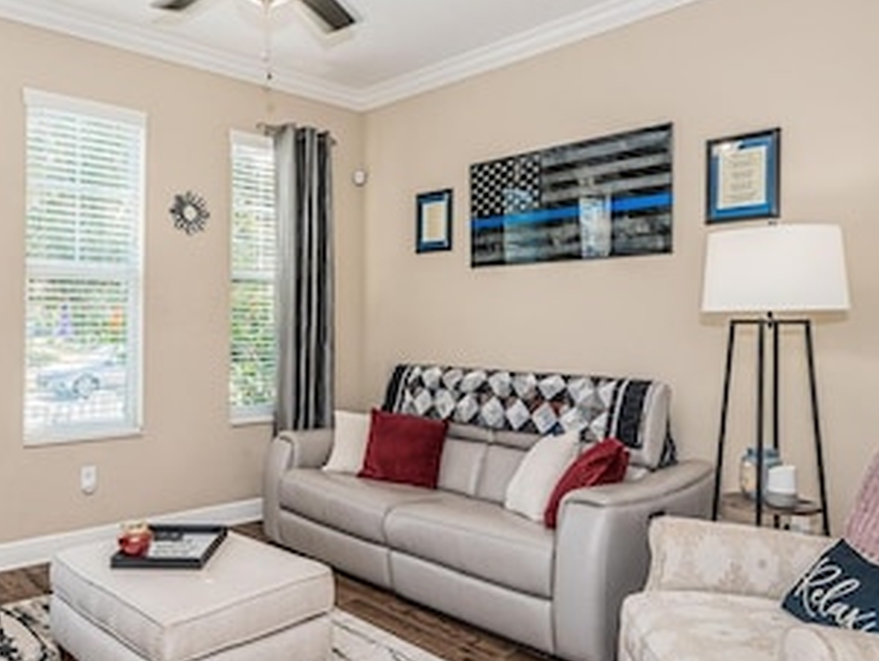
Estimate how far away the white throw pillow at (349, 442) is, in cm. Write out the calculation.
Edge pixels: (355, 411), (341, 474)
Actual span ≈ 35.1 cm
Span in pixels = √((355 − 341)² + (474 − 411)²) = 65 px
Focal length ≈ 770 px
Distance = focal length × actual span / span in pixels = 770 × 35.1 / 65 = 415.8 cm
